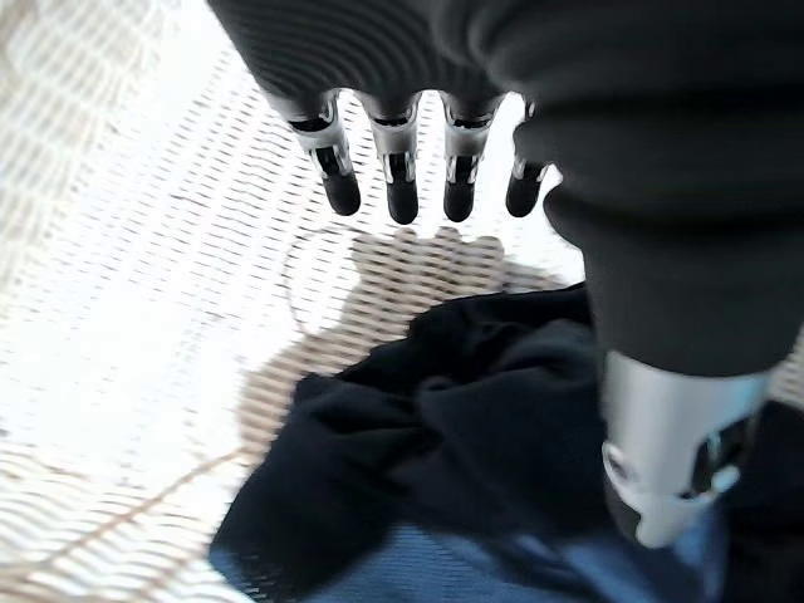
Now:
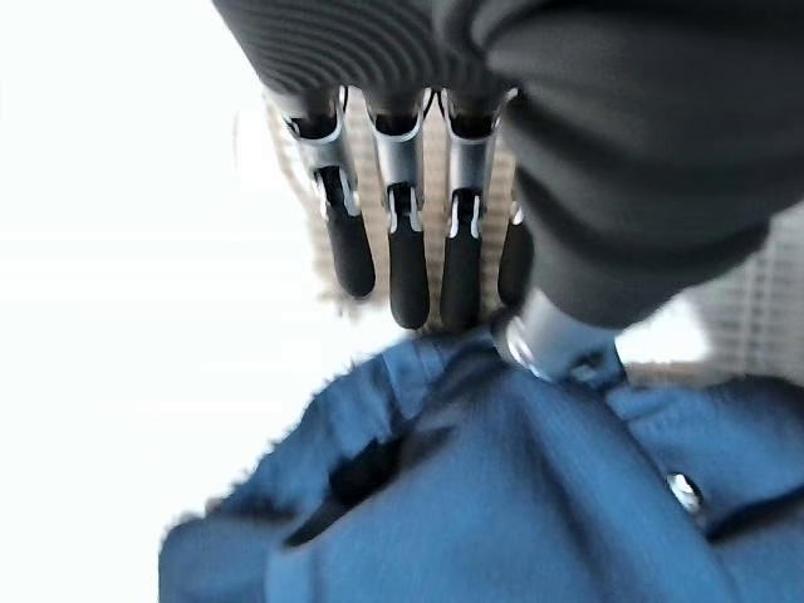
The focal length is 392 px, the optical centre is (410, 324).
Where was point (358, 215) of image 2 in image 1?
moved
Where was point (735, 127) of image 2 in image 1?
on the gripper
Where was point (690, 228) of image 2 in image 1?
on the gripper
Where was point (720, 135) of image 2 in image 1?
on the gripper
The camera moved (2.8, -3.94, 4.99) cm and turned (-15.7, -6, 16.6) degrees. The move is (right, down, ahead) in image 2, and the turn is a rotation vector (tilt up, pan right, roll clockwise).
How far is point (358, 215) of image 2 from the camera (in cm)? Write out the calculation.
Match in image 1: it moved, so can't triangulate
Estimated depth ≈ 13.4 cm
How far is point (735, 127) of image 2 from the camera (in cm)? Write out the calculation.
Match in image 1: it moves with the camera, so can't triangulate
Estimated depth ≈ 4.3 cm
